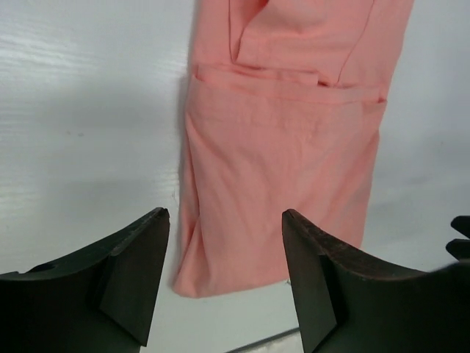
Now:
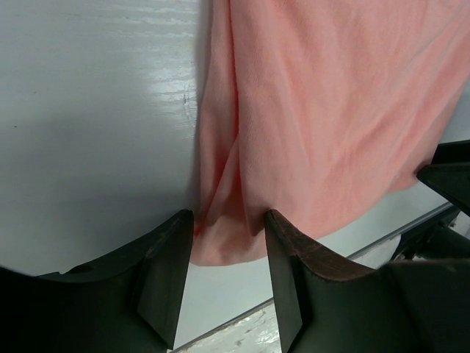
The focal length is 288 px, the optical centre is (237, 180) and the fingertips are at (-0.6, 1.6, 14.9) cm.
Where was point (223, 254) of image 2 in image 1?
[196, 289]
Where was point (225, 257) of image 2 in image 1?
[197, 291]
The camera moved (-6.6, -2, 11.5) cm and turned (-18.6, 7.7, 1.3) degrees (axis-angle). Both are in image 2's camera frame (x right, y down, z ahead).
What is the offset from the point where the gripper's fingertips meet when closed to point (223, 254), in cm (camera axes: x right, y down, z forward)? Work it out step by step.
Same point in image 1: (196, 289)
Lens distortion: small
Without the rotation = (196, 289) rotated by (18.6, -7.7, -1.3) degrees = (161, 193)
Shift in x = 161 - 223 = -62 px
Pixels from centre = 161 - 237 = -76 px
Depth = (focal length * move right - pixels from centre * move ahead) / shift = (288 * (-6.6) - (-76) * 11.5) / (-62) = (-1900.8 - (-874)) / (-62) = -1026.8 / (-62) = 16.6 cm
Right of the camera = (x - centre x) * depth / focal length = (223 - 237) * 16.6 / 288 = -0.8 cm
Down from the camera = (y - centre y) * depth / focal length = (254 - 180) * 16.6 / 288 = 4.3 cm
From the fingertips = (right, down, depth) - fingertips = (-0.8, 4.3, 16.6) - (-0.6, 1.6, 14.9) = (-0.2, 2.7, 1.7) cm
Is that point where the fingertips would close? no
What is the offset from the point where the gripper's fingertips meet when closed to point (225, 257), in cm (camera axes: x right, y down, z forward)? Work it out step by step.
Same point in image 1: (197, 291)
Lens distortion: small
Without the rotation = (197, 291) rotated by (18.6, -7.7, -1.3) degrees = (162, 195)
Shift in x = 162 - 225 = -63 px
Pixels from centre = 162 - 237 = -75 px
Depth = (focal length * move right - pixels from centre * move ahead) / shift = (288 * (-6.6) - (-75) * 11.5) / (-63) = (-1900.8 - (-862.5)) / (-63) = -1038.3 / (-63) = 16.5 cm
Right of the camera = (x - centre x) * depth / focal length = (225 - 237) * 16.5 / 288 = -0.7 cm
Down from the camera = (y - centre y) * depth / focal length = (257 - 180) * 16.5 / 288 = 4.4 cm
From the fingertips = (right, down, depth) - fingertips = (-0.7, 4.4, 16.5) - (-0.6, 1.6, 14.9) = (-0.1, 2.8, 1.6) cm
Is that point where the fingertips would close? no
